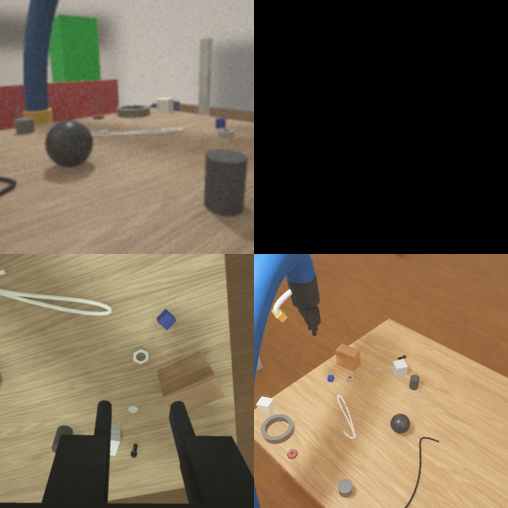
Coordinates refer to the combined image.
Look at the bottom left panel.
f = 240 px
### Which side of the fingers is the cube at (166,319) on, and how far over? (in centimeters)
For the cube at (166,319): 6.1 cm to the right.

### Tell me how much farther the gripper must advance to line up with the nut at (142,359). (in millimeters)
About 290 mm, forward only.

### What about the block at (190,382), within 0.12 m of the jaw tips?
Nope

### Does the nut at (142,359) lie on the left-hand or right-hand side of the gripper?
Right!

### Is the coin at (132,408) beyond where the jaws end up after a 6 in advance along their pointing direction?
Yep

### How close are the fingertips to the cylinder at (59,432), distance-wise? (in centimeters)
It's 43.3 cm.

